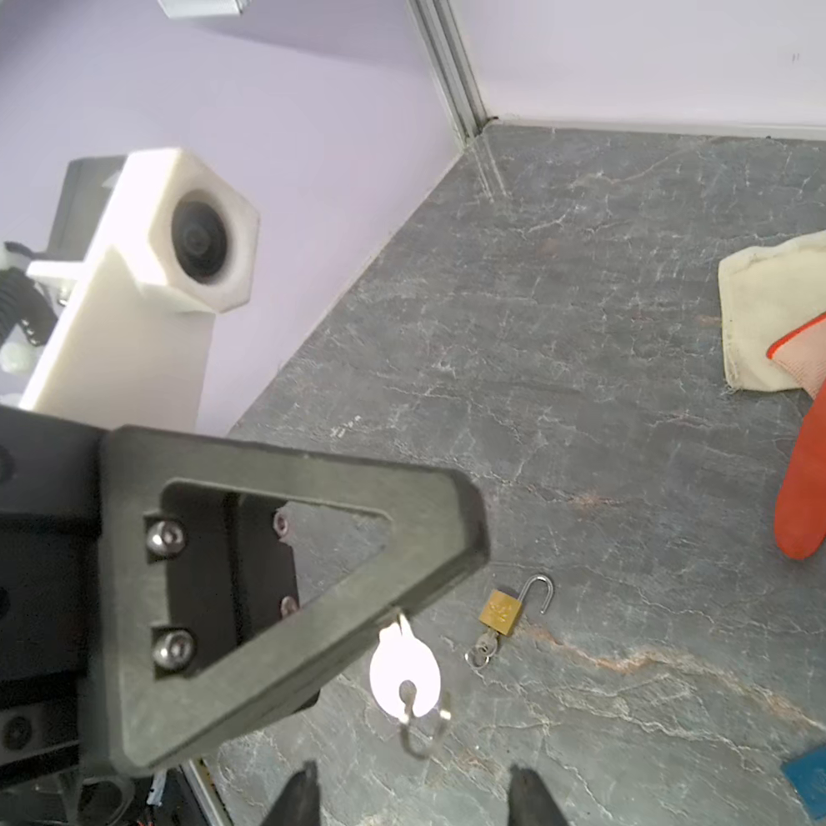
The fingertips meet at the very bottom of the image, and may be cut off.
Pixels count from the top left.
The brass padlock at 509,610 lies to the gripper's right.
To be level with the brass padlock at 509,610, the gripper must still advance 25.0 cm.
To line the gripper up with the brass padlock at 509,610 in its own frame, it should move 7.2 cm to the right and 16.4 cm down.
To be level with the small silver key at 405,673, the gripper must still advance 1.9 cm.
